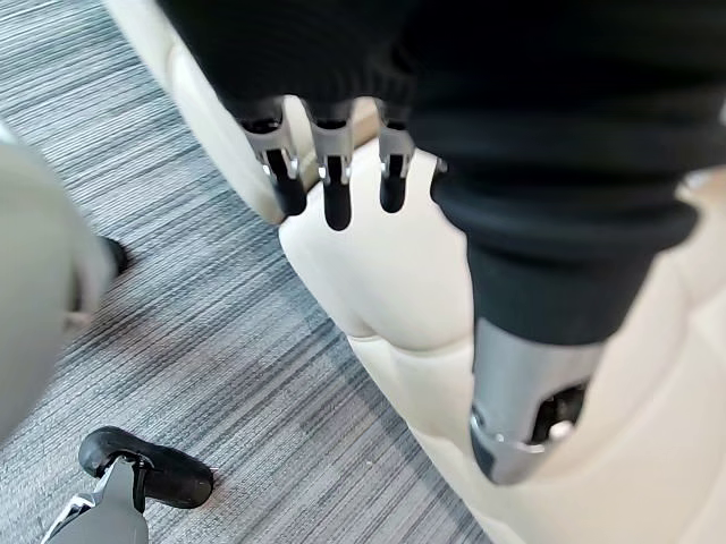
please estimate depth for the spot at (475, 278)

2.8 inches

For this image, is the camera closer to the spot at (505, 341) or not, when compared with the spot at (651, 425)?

yes

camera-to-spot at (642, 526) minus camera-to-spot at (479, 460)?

10.3 inches

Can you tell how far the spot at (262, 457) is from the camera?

22.8 inches

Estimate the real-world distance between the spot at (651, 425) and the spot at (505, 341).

15.9 inches

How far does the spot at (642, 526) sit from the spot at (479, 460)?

16.3 inches

